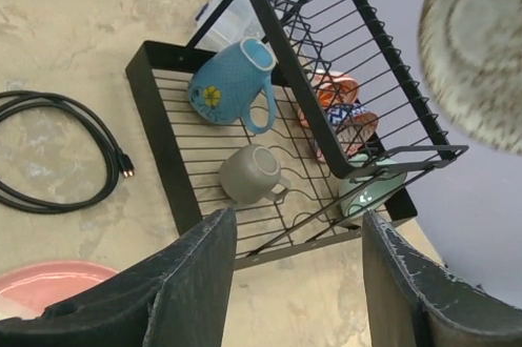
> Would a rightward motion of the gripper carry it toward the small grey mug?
no
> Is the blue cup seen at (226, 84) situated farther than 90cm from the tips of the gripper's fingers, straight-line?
no
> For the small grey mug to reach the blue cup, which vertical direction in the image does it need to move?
up
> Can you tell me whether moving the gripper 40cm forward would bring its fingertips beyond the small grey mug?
yes
